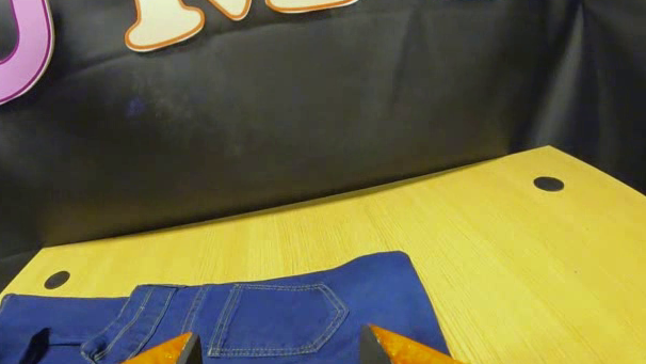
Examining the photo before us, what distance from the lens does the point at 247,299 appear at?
35.4 centimetres

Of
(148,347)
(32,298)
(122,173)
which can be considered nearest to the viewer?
(148,347)

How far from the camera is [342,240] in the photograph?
0.469 m

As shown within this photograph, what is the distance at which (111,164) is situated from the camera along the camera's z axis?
482 millimetres

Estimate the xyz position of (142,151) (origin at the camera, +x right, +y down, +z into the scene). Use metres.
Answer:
(-0.286, -0.058, 0.485)

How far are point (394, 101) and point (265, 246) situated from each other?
1.073 ft

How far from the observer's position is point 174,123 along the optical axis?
18.79 inches

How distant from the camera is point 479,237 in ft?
1.364

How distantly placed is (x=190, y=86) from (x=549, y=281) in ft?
1.832

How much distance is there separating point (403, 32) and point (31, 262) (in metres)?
0.858

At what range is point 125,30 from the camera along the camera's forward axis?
393 mm

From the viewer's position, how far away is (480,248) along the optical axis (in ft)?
1.298

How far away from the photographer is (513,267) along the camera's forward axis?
1.142 ft

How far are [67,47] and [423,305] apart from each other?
0.619 meters

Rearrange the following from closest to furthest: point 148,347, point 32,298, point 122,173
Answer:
point 148,347
point 32,298
point 122,173

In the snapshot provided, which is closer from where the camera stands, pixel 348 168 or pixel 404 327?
pixel 404 327

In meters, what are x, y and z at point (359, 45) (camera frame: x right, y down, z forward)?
(0.063, -0.238, 0.486)

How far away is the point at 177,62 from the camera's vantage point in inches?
17.22

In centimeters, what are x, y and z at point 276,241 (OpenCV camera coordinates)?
(-6.7, 10.0, 49.0)

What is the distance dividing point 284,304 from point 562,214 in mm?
421

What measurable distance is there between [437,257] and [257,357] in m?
0.250

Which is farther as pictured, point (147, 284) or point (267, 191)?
point (267, 191)

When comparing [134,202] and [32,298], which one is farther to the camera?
[134,202]
